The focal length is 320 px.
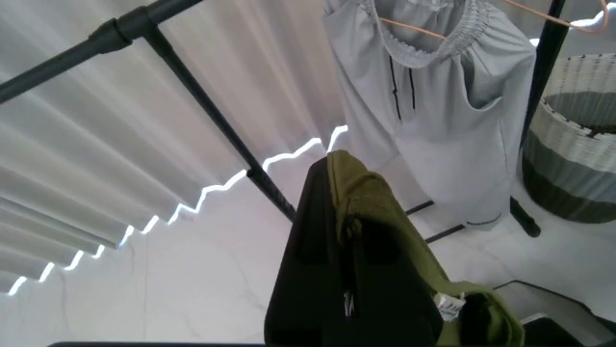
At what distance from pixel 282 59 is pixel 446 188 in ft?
2.635

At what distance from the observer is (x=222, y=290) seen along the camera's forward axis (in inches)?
55.40

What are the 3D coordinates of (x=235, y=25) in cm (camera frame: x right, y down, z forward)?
(-25.3, -53.7, 111.8)

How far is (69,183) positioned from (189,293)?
0.725 meters

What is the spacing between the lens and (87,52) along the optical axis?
416mm

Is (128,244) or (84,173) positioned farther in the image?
(128,244)

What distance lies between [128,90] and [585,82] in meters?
1.594

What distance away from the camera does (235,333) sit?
128.2 centimetres

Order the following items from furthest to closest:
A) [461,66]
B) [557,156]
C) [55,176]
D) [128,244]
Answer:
[128,244], [55,176], [557,156], [461,66]

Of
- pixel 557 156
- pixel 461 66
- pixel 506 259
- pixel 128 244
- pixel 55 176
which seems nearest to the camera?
pixel 461 66

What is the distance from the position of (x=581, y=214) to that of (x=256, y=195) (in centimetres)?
133.4

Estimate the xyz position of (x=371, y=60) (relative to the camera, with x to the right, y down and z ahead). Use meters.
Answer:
(0.140, -0.245, 0.667)

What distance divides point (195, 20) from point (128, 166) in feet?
2.432

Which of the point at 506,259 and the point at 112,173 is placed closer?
the point at 506,259

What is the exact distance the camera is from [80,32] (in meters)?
0.969

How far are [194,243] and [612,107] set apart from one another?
177.8cm

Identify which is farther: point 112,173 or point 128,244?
point 128,244

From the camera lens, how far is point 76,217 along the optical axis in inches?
59.97

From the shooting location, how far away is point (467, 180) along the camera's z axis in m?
0.771

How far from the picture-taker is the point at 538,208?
3.852 ft

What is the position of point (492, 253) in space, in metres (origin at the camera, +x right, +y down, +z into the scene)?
(0.693, 0.290, 1.150)

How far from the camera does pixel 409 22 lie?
54.9 cm

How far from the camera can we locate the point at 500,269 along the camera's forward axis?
1.117 meters
